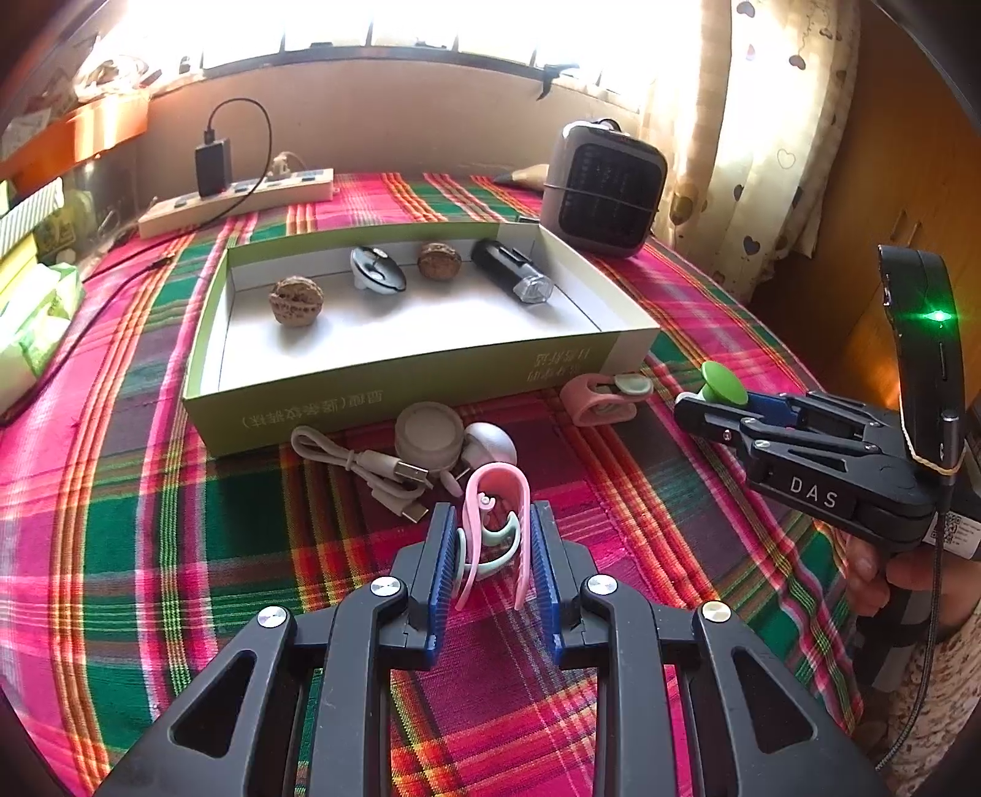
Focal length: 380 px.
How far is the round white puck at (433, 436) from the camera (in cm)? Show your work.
True span ≈ 2.8 cm
Edge pixels: (396, 420), (461, 449)
Apparent span = √((461 - 396)² + (449 - 420)²) = 71 px
Distance from the camera = focal length × true span / apparent span = 380 × 2.8 / 71 = 15.0 cm
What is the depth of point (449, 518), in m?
0.106
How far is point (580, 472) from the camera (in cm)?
16.7
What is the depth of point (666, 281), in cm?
35.8
